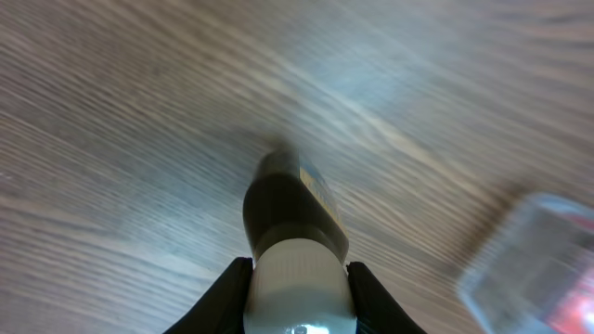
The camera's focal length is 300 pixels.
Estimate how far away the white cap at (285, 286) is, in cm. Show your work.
True size ≈ 2.7 cm
Opposite edges: (251, 286), (348, 286)
Size in pixels = 348 − 251 = 97 px
Distance = focal length × true size / size in pixels = 300 × 2.7 / 97 = 8.4 cm
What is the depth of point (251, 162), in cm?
20.6
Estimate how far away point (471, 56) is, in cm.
19.5
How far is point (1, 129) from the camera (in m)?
0.184
